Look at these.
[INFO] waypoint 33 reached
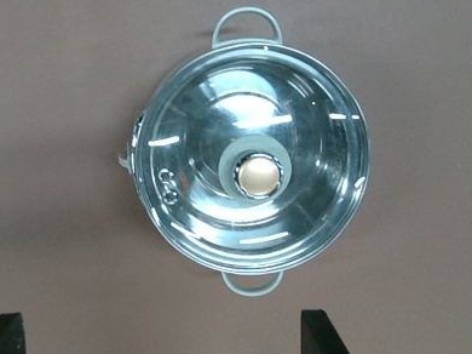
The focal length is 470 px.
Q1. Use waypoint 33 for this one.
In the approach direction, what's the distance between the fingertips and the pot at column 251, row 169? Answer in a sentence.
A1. The pot at column 251, row 169 is 32.6 cm ahead.

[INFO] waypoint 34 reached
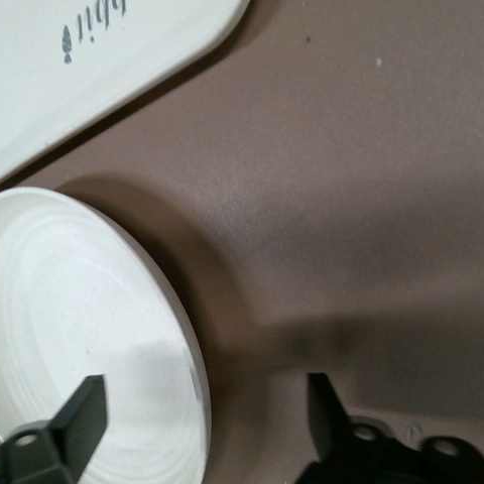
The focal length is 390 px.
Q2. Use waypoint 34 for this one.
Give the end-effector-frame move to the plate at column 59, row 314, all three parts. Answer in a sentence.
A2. Move the gripper 9.1 cm to the left, 1.0 cm up and 7.0 cm forward.

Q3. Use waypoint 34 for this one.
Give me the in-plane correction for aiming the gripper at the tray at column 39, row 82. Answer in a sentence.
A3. Move 9.2 cm to the left and 14.0 cm up to align with the tray at column 39, row 82.

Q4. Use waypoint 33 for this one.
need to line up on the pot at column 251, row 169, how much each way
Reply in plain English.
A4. 7.3 cm to the right and 0.1 cm up to line up with the pot at column 251, row 169.

